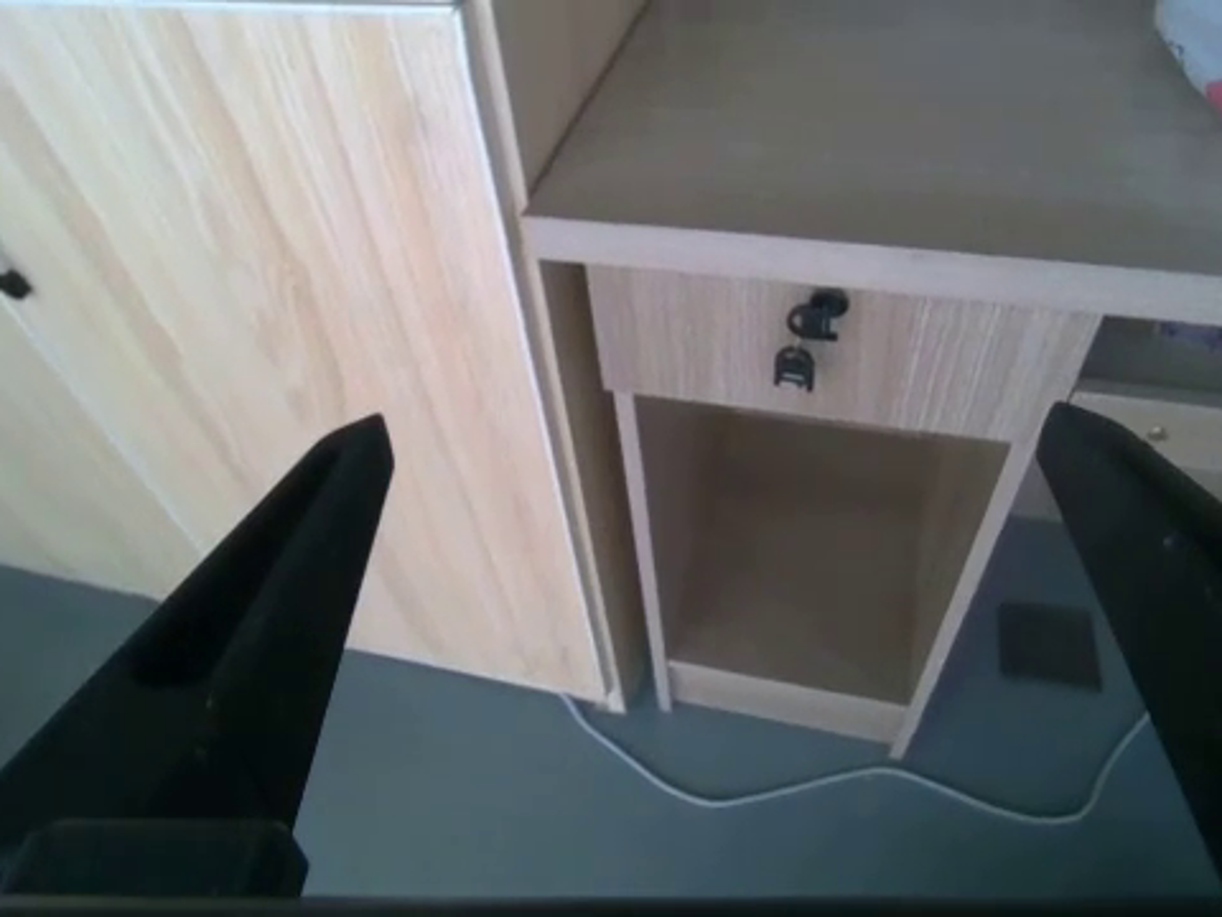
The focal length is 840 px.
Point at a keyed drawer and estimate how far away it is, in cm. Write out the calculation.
Location: (948, 368)
Edge pixels: (596, 331), (1072, 380)
Span in the image = sqrt((1072 - 596)^2 + (380 - 331)^2) = 479 px
Actual span ≈ 27.4 cm
Distance from the camera = focal length * actual span / span in the image = 840 * 27.4 / 479 = 48.1 cm
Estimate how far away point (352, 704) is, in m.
0.972
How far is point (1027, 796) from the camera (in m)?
0.874
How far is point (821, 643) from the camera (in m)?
0.871
